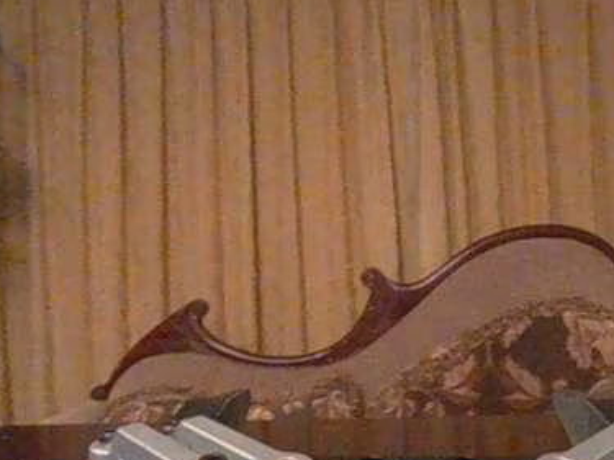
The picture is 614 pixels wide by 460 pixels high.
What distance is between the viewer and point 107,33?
2.714m

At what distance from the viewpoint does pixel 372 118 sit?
2499 mm

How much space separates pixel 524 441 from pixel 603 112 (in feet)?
6.766

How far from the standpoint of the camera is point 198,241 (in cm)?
261.6

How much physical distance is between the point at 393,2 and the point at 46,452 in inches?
87.19

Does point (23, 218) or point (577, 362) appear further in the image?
point (23, 218)

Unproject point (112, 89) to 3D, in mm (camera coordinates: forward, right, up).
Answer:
(2699, -779, 568)

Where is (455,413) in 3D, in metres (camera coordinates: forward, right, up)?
(1.591, 0.381, -0.469)

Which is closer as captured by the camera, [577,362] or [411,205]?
[577,362]

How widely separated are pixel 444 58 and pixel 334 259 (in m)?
0.897

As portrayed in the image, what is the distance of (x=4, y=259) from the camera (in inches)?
107.70

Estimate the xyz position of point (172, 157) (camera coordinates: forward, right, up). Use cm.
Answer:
(264.3, -53.0, 28.6)

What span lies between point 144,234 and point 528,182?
5.032ft

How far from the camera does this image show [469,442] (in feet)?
2.149

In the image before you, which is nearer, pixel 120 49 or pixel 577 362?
pixel 577 362

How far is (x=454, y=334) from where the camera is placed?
1.809 metres

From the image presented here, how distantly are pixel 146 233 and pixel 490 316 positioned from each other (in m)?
1.473

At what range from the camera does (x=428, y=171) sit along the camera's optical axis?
2452 millimetres

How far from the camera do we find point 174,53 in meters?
2.661

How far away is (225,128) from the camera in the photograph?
2609 mm

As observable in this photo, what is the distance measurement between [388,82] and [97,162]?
1218mm
